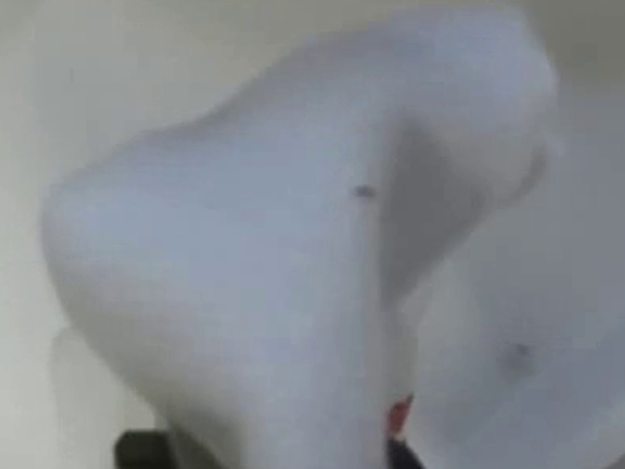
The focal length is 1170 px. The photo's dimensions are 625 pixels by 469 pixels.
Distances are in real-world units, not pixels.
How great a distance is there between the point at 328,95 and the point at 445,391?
0.178 meters

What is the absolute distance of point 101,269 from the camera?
0.151 metres

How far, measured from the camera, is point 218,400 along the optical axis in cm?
14.4

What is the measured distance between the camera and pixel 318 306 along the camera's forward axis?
0.145 m

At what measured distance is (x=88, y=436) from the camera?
0.316m

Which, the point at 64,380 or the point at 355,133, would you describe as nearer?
the point at 355,133

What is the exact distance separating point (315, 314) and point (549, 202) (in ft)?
0.593

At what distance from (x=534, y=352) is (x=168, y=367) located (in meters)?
0.193

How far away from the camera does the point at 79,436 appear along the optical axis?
316 millimetres

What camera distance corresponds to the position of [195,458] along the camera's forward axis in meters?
0.147

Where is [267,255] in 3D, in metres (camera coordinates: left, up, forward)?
(0.006, -0.003, 0.147)

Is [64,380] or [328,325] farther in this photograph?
[64,380]

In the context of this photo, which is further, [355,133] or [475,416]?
[475,416]

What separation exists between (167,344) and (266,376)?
1.4 cm

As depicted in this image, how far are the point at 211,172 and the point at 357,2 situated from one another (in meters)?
0.152

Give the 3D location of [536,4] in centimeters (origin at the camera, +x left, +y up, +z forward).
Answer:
(-5.0, 5.3, 30.3)

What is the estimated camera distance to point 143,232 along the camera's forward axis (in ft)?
0.491

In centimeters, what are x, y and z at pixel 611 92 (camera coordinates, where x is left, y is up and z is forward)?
(-6.9, 3.3, 31.0)

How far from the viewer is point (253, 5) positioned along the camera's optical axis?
0.294m

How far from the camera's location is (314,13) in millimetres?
296

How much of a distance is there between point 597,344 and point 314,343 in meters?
0.194
